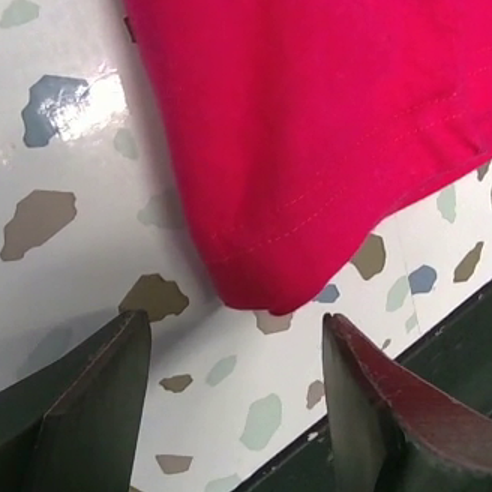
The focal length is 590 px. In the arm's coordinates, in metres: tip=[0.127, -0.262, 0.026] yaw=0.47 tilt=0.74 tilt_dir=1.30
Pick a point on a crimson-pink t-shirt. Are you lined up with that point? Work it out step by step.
Crimson-pink t-shirt: pixel (354, 30)
Spot straight below the gripper: (198, 294)
Gap right in the picture ~ 0.040 m
Gap up in the picture ~ 0.070 m
Picture right, in the arm's axes = (cos(yaw), sin(yaw)) = (cos(0.47), sin(0.47)) = (0.892, 0.453)
Picture up, in the arm's axes = (-sin(yaw), cos(yaw)) = (-0.453, 0.892)
Move = gap right * picture right + gap up * picture up = 0.040 * (0.892, 0.453) + 0.070 * (-0.453, 0.892) = (0.004, 0.081) m
Target = tip + move = (0.127, -0.262) + (0.004, 0.081) = (0.131, -0.181) m
Distance to move = sqrt(0.004**2 + 0.081**2) = 0.081 m
Lined up (within 0.02 m)? 0.081 >= 0.02, so no
